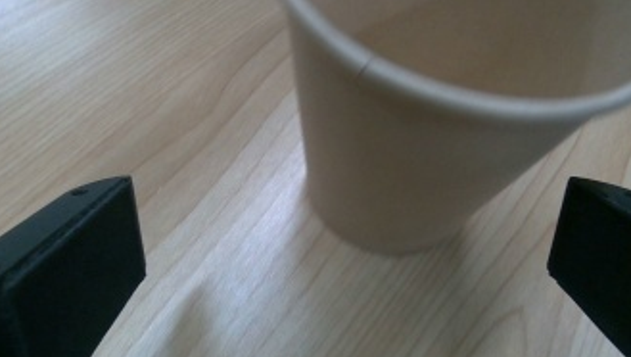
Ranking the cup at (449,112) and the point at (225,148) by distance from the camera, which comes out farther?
The point at (225,148).
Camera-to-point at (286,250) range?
13.0 cm.
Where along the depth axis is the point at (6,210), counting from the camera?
13.3 cm.
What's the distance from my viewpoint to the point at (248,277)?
12.5 cm.
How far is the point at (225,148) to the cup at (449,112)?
10.4 cm.
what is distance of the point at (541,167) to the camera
15.0 cm.
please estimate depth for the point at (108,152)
14.5 cm.
